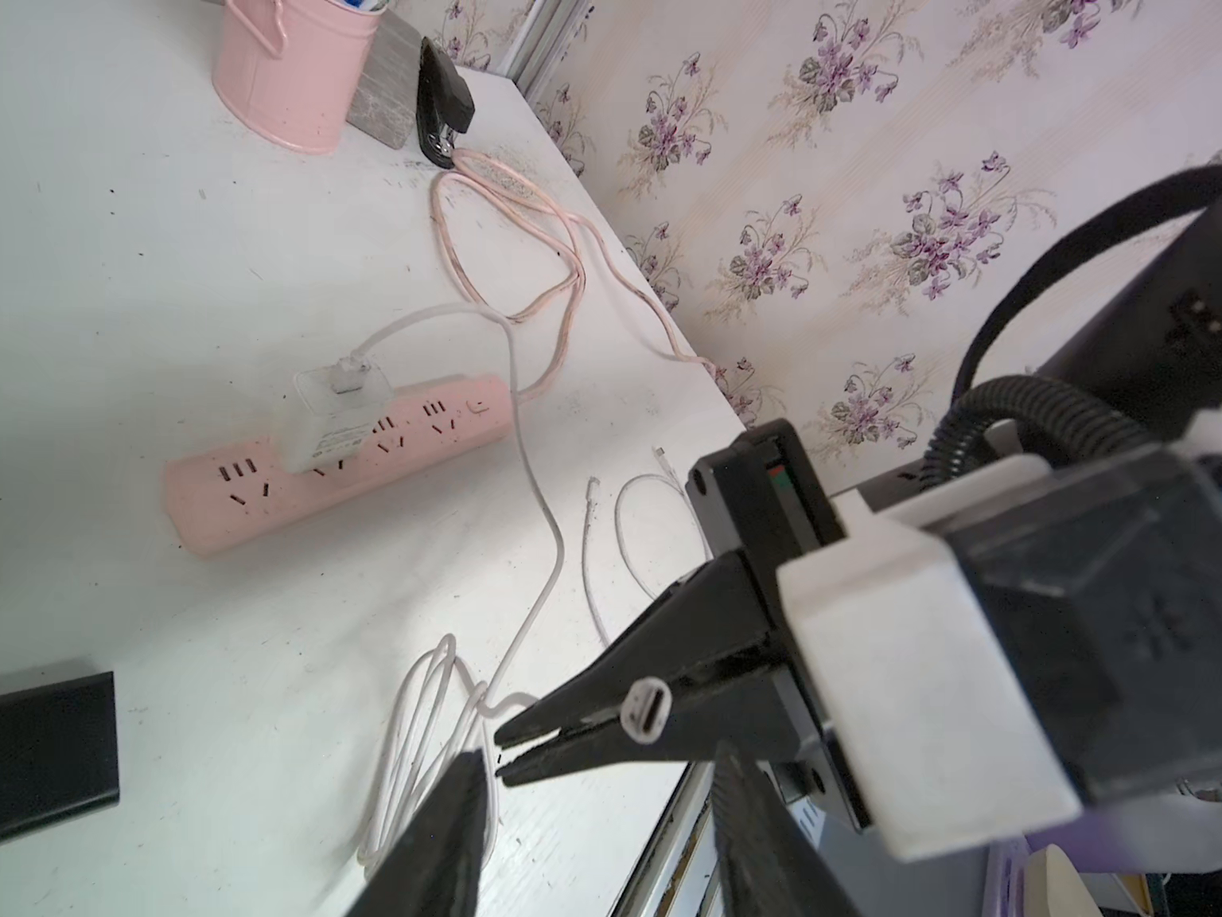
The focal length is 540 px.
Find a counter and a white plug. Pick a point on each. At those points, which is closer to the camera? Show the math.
Counter: at (57, 273), depth ≈ 28.9 cm
White plug: at (645, 708), depth ≈ 13.5 cm
Comparison: 13.5 < 28.9
Closer: white plug
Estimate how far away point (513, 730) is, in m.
0.14
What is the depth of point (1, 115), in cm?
30.6
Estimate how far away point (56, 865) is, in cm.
20.4
